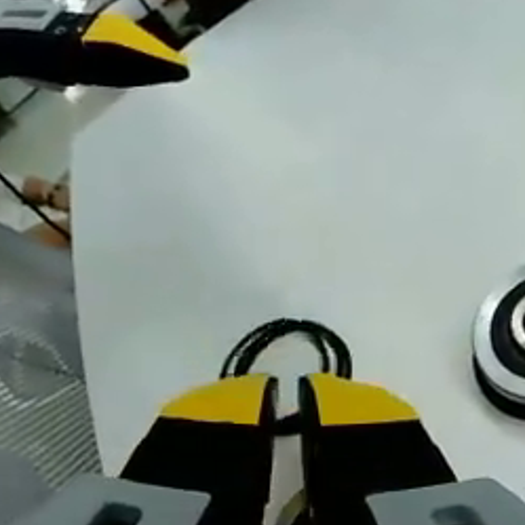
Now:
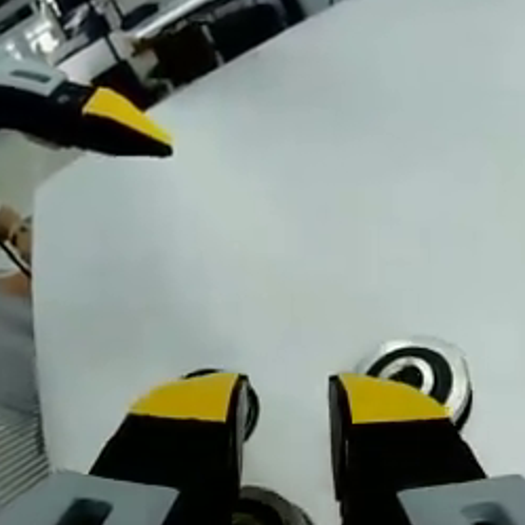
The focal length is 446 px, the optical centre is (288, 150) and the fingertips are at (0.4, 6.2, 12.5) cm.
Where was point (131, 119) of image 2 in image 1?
[138, 42]
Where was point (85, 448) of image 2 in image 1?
[122, 442]
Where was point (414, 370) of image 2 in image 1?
out of view
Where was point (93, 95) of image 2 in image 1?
[94, 22]
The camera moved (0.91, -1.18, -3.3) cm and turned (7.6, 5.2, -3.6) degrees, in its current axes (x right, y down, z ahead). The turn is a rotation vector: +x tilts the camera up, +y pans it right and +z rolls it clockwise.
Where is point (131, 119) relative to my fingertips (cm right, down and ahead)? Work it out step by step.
Match in image 1: (138, 42)
Lens distortion: too large to triangulate
Depth by eye ≈ 19.8 cm
Right of the camera ≈ -7.3 cm
Down from the camera ≈ -1.5 cm
From the fingertips = (right, down, depth) − fingertips = (-7.3, -1.5, 19.8) − (0.4, 6.2, 12.5) = (-7.7, -7.7, 7.3) cm
Between the fingers? no
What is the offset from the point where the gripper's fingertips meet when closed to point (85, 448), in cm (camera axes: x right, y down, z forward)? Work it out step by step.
Match in image 1: (122, 442)
Lens distortion: too large to triangulate
Depth by eye ≈ 16.3 cm
Right of the camera ≈ -9.8 cm
Down from the camera ≈ 14.3 cm
From the fingertips = (right, down, depth) − fingertips = (-9.8, 14.3, 16.3) − (0.4, 6.2, 12.5) = (-10.2, 8.1, 3.8) cm
Between the fingers? no
